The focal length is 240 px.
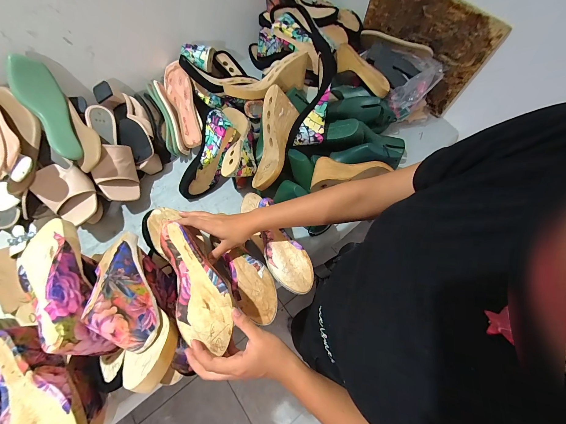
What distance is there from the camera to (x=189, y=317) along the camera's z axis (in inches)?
13.21

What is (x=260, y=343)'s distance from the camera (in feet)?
1.093

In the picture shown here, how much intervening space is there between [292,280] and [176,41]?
77.6 cm

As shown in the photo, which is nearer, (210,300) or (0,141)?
(210,300)

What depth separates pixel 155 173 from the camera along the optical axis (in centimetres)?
67.1

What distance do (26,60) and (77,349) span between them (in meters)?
0.597

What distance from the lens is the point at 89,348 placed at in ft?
1.102

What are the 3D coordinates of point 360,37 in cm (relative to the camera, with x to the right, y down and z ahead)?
(24.2, -54.7, 75.4)

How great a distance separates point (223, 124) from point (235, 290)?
390 mm

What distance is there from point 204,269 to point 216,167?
0.332 m

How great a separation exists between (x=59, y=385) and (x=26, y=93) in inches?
22.55

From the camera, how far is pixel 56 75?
59.6 centimetres

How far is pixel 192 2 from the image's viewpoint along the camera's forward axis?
0.693 metres

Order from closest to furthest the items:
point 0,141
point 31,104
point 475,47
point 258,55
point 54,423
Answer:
1. point 54,423
2. point 0,141
3. point 31,104
4. point 475,47
5. point 258,55

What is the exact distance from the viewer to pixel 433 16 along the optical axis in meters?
0.624

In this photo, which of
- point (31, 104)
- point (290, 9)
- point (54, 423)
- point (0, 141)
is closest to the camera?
point (54, 423)

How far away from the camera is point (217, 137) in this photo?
0.591 metres

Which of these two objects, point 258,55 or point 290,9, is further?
point 258,55

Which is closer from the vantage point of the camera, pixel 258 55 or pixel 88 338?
pixel 88 338

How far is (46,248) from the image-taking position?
366mm

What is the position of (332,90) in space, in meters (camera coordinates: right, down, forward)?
(0.146, -0.359, 0.714)

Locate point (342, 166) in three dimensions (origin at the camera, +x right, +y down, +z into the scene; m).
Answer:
(0.145, -0.110, 0.585)

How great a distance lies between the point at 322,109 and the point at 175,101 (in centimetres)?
40.2
